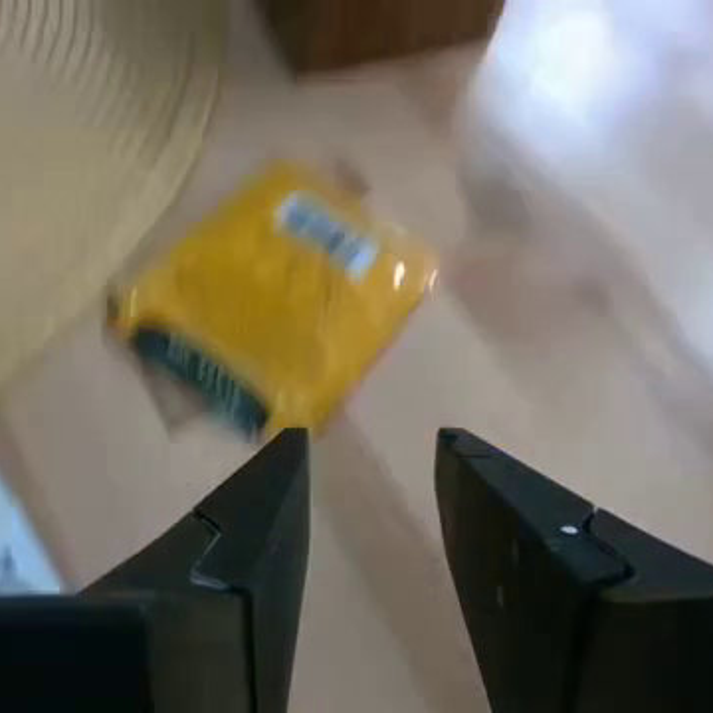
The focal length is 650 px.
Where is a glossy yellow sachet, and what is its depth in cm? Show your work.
Pixel: (264, 309)
Edge pixels: (192, 232), (370, 364)
Size in the image = sqrt((370 - 192)^2 + (364 - 232)^2) = 222 px
True size ≈ 6.1 cm
Depth = focal length * true size / size in the image = 650 * 6.1 / 222 = 17.9 cm
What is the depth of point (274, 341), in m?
0.168
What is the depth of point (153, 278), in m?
0.170
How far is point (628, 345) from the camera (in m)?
0.185
